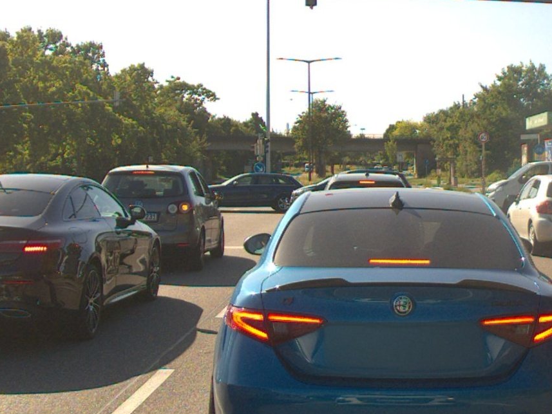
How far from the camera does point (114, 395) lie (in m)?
7.37

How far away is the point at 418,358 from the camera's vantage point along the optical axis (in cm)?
455

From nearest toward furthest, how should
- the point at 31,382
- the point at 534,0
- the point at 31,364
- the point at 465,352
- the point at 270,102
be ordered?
the point at 465,352 < the point at 31,382 < the point at 31,364 < the point at 534,0 < the point at 270,102

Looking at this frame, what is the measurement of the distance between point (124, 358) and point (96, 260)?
61.0 inches

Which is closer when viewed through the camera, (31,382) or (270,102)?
(31,382)

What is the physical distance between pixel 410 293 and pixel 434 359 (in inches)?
11.9

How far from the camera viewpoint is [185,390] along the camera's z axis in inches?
294

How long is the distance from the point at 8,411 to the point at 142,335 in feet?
10.2

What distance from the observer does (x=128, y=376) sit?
7.97 meters

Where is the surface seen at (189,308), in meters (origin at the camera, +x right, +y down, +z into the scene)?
(-0.95, 1.08, 11.80)

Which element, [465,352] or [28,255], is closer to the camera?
[465,352]

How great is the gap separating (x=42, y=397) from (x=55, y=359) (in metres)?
1.50

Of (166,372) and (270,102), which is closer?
(166,372)

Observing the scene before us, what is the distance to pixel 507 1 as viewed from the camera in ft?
79.5

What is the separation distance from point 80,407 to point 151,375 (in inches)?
46.2

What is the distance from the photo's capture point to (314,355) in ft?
15.1

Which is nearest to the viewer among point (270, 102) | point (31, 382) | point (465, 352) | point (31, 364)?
point (465, 352)

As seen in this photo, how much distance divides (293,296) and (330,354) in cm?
30

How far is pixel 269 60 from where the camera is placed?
202 ft

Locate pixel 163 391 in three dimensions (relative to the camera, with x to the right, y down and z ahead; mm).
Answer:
(-770, 1219, 7419)

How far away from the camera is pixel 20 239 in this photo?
8891 mm

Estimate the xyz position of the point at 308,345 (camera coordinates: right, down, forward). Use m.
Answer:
(0.14, 0.58, 4.60)

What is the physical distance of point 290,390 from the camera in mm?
4561
